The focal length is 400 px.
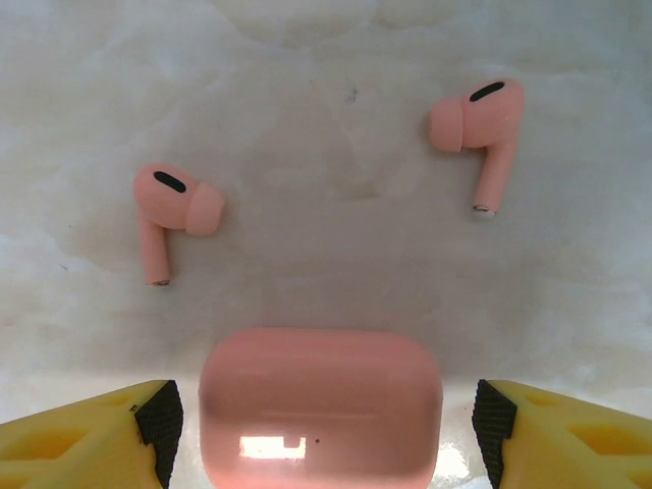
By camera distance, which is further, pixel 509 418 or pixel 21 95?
pixel 21 95

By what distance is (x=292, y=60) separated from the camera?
0.104m

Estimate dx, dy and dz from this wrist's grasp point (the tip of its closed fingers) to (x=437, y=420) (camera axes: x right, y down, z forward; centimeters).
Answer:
(2.5, 0.5, 0.0)

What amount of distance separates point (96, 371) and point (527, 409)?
0.110 meters

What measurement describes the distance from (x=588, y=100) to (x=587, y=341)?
6.4 cm

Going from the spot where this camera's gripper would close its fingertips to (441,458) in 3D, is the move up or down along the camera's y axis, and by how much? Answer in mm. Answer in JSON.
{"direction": "down", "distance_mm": 25}

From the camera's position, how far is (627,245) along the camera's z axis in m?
0.106

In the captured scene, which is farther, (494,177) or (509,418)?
(494,177)

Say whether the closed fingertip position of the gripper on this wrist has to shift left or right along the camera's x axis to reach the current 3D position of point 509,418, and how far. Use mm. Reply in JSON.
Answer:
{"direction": "right", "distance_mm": 35}

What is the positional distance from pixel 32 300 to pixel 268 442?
79mm

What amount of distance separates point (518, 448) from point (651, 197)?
0.078 metres

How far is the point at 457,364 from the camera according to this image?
0.110 metres

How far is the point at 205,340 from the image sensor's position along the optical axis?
0.112 meters

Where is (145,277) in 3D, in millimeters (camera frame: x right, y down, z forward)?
(-50, 8, 110)

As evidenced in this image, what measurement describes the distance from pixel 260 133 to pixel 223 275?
39mm

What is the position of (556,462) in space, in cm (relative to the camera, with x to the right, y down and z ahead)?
(3.6, 3.3, 6.2)

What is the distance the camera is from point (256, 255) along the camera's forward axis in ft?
0.358

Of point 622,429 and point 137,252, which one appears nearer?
point 622,429

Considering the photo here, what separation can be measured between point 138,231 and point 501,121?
0.318 feet

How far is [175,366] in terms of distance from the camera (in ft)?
0.369

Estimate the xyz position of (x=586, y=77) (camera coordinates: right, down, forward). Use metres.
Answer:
(0.067, -0.044, 0.102)

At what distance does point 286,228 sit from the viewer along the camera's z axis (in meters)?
0.108

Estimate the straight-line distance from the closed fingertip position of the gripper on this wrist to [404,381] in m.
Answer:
0.018

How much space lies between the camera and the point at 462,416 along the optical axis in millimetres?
112

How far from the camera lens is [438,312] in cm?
10.9
